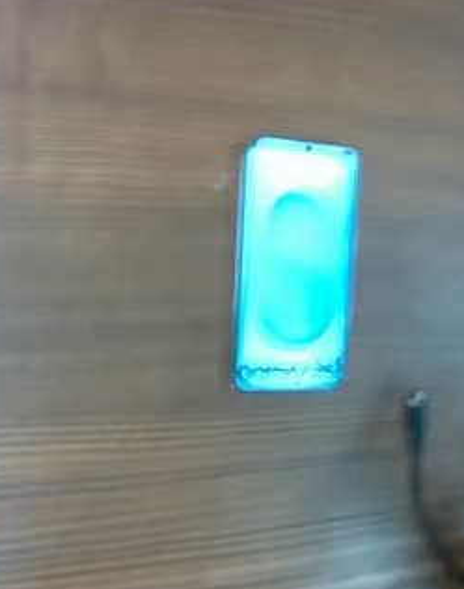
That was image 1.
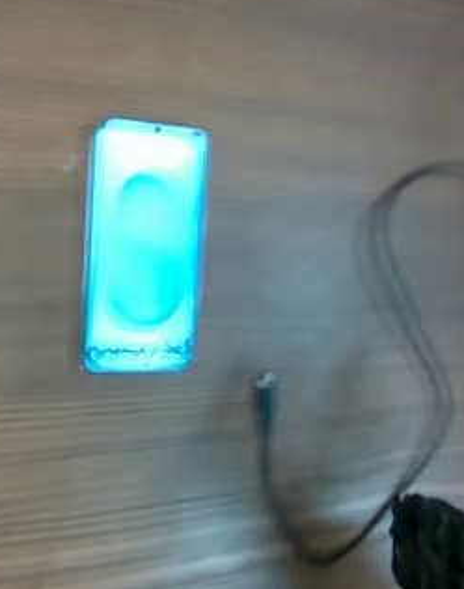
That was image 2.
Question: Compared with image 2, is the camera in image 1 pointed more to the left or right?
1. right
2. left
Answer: 2.

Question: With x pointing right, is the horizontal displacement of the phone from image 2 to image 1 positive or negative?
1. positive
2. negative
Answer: 1.

